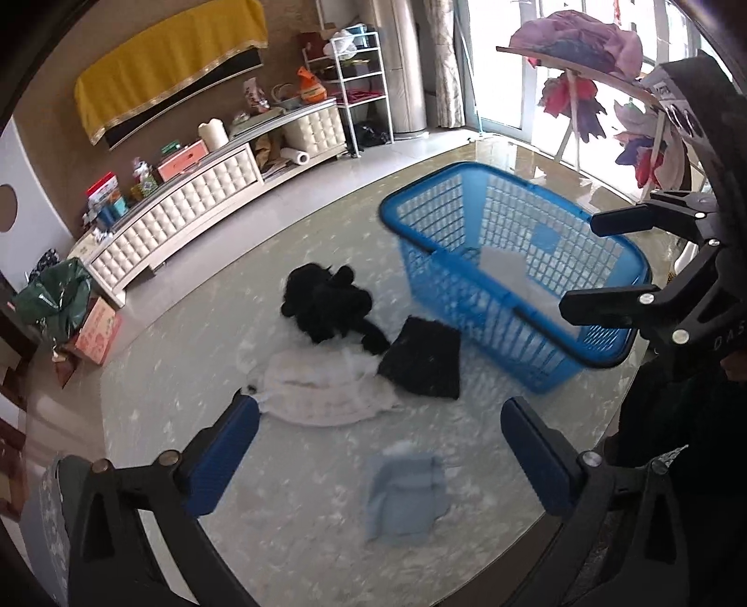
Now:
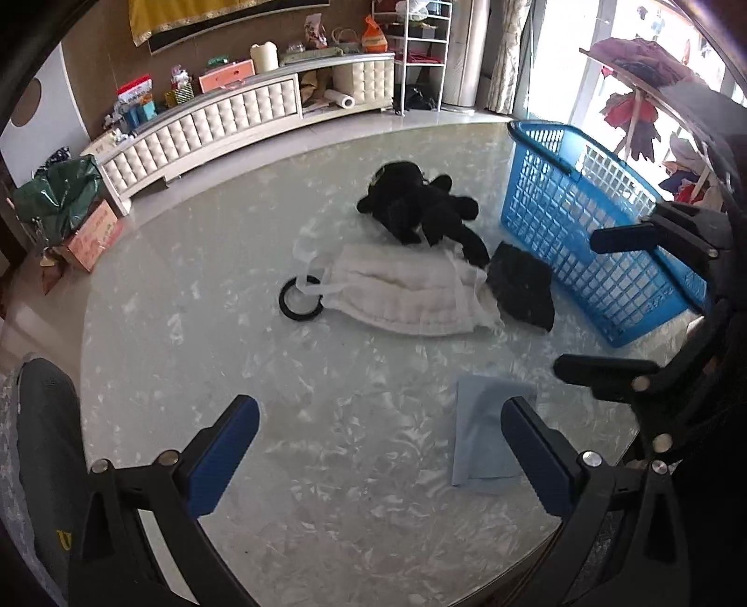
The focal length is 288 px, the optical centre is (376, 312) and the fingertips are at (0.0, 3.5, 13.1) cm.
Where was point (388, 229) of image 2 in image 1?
[305, 331]
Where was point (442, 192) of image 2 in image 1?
[337, 291]
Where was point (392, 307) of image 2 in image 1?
[307, 407]
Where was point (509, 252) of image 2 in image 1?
[415, 326]
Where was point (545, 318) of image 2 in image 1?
[448, 388]
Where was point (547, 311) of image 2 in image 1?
[452, 380]
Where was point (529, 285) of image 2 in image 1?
[434, 357]
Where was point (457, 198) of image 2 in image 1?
[354, 292]
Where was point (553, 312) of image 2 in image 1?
[458, 378]
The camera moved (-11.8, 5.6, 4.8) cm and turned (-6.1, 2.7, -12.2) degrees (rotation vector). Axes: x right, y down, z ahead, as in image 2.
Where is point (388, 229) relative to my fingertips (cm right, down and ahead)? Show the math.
In image 1: (305, 331)
Lens distortion: small
Without the rotation = (305, 331) rotated by (6.1, -2.7, 12.2) degrees = (291, 283)
Disparity in x = 291 - 388 = -97 px
Pixels from centre = 291 - 376 = -85 px
Depth = (focal length * move right - pixels from centre * move ahead) / disparity = (288 * (-11.8) - (-85) * 4.8) / (-97) = (-3398.4 - (-408)) / (-97) = -2990.4 / (-97) = 30.8 cm
Right of the camera ~ 1.3 cm
Down from the camera ~ -9.2 cm
From the fingertips = (right, down, depth) - fingertips = (1.3, -9.2, 30.8) - (0.0, 3.5, 13.1) = (1.3, -12.7, 17.7) cm
Would closing now pinch that exact spot? no
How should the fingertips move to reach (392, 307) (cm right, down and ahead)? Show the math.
In image 1: (307, 407)
Lens distortion: small
Without the rotation = (307, 407) rotated by (6.1, -2.7, 12.2) degrees = (279, 358)
Disparity in x = 279 - 392 = -113 px
Pixels from centre = 279 - 376 = -97 px
Depth = (focal length * move right - pixels from centre * move ahead) / disparity = (288 * (-11.8) - (-97) * 4.8) / (-113) = (-3398.4 - (-465.6)) / (-113) = -2932.8 / (-113) = 26.0 cm
Right of the camera = (x - centre x) * depth / focal length = (392 - 376) * 26.0 / 288 = 1.4 cm
Down from the camera = (y - centre y) * depth / focal length = (307 - 312) * 26.0 / 288 = -0.5 cm
From the fingertips = (right, down, depth) - fingertips = (1.4, -0.5, 26.0) - (0.0, 3.5, 13.1) = (1.4, -4.0, 12.9) cm
Would closing now pinch that exact spot? no
